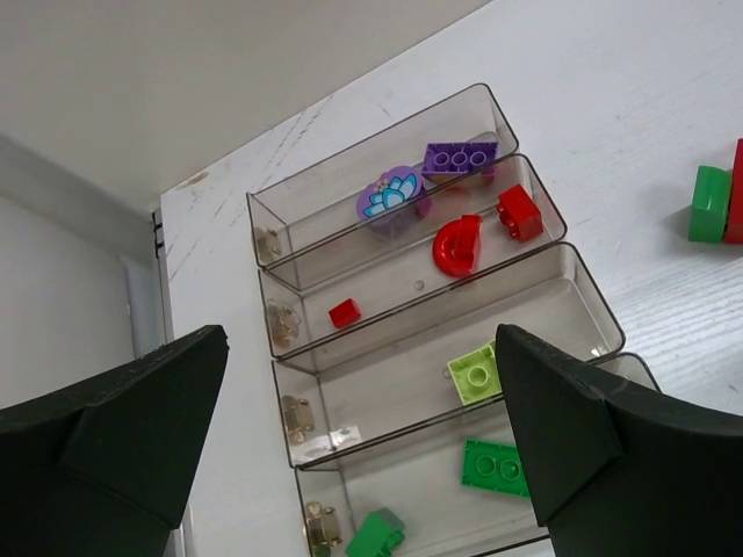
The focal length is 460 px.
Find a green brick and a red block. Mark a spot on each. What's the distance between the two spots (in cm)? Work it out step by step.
Green brick: at (491, 469), depth ≈ 30.4 cm
Red block: at (519, 214), depth ≈ 33.7 cm
Gap in the image plane ≈ 17.9 cm
Depth gap = 33.7 − 30.4 = 3.3 cm
Straight-line distance = √(gap in the image plane² + depth gap²) = √(17.9² + 3.3²) = 18.2 cm
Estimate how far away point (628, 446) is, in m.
0.071
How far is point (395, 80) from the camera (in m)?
0.477
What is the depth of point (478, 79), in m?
0.438
